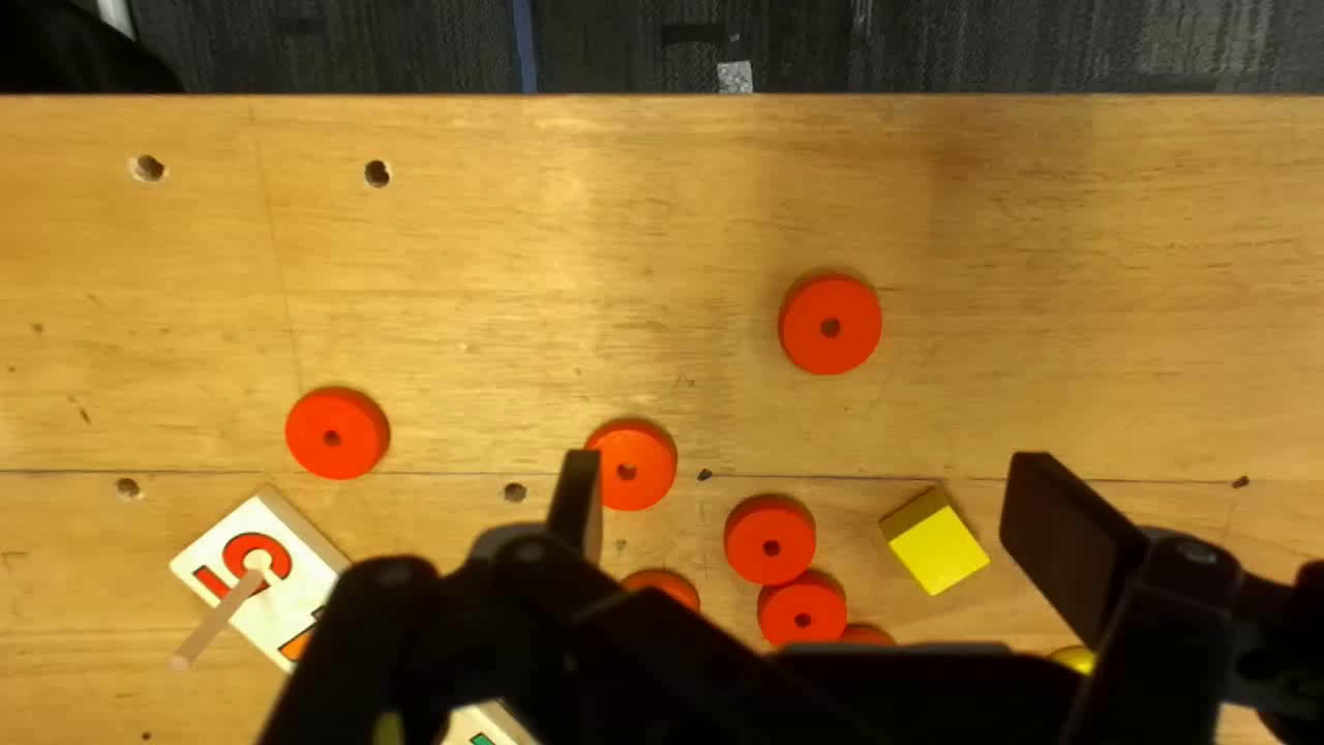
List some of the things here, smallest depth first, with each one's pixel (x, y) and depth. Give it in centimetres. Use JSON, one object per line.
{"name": "red wooden disc", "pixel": [829, 324], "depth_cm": 27.4}
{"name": "red wooden disc", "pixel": [638, 460], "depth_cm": 29.0}
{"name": "red wooden disc", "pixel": [334, 433], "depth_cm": 29.2}
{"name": "yellow wooden cube", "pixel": [929, 537], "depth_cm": 29.3}
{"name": "red wooden disc", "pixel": [771, 539], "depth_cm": 30.1}
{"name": "red wooden disc", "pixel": [809, 608], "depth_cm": 31.2}

